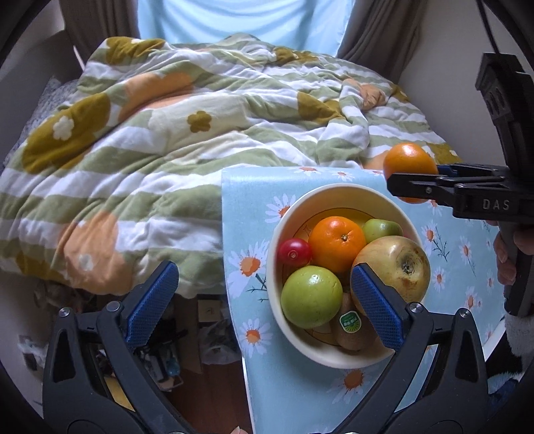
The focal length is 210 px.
[request] I'm about to grab the small red tomato near 293,252. How wide is it in centimetres?
[reply] about 3.1cm
[request] How far does the cream bowl near 356,202 lie from the point of view of this shot in centimetres?
[reply] about 23.2cm
